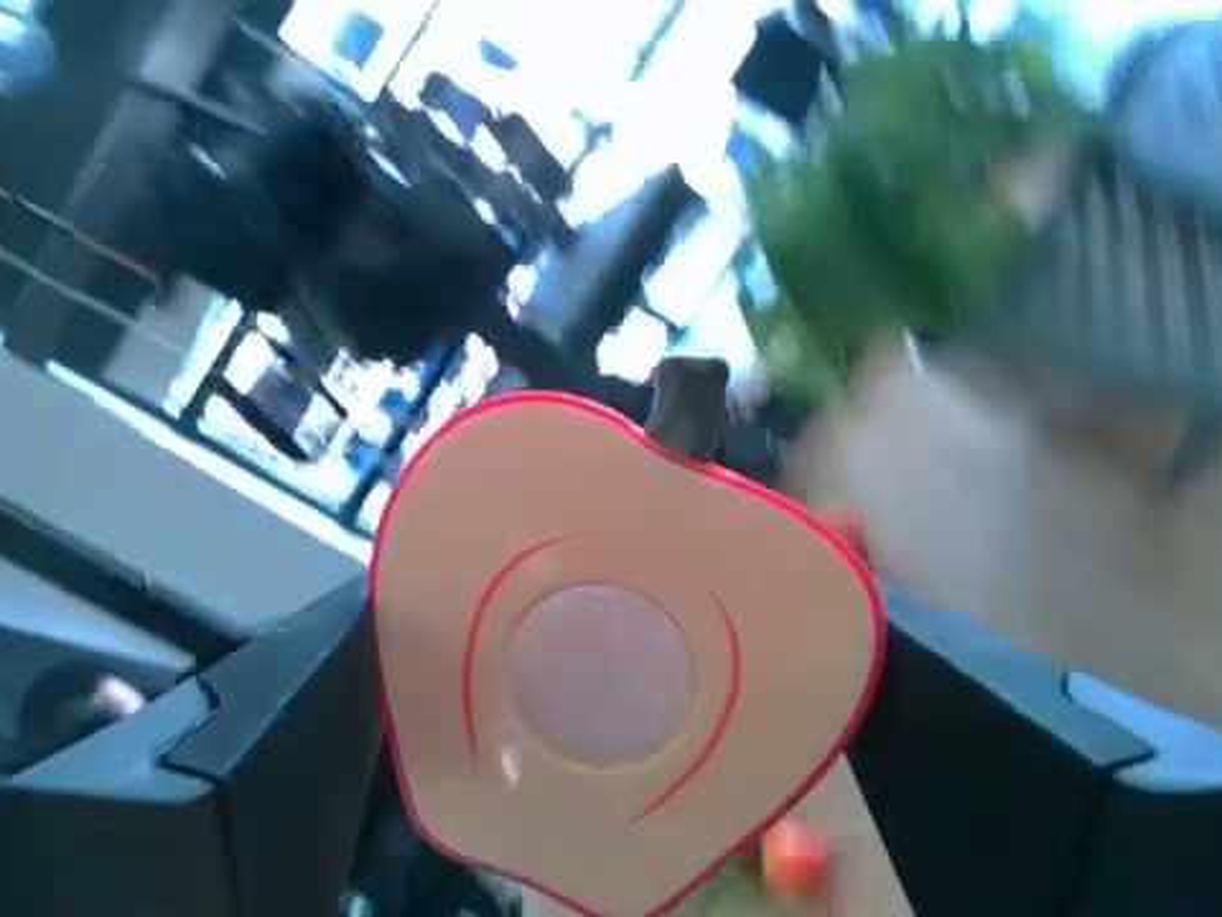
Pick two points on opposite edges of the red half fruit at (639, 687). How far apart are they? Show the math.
True size ≈ 5.4 cm
Opposite edges: (375, 555), (817, 776)
Apparent size = √((817 - 375)² + (776 - 555)²) = 494 px
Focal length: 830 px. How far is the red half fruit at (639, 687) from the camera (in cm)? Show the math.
Depth = focal length · true size / apparent size = 830 · 5.4 / 494 = 9.1 cm
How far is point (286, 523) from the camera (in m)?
3.49
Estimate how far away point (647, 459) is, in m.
0.09
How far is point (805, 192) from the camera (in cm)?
37.4
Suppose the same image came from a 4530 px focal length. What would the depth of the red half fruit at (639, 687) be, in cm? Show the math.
Depth = focal length · true size / apparent size = 4530 · 5.4 / 494 = 49.5 cm
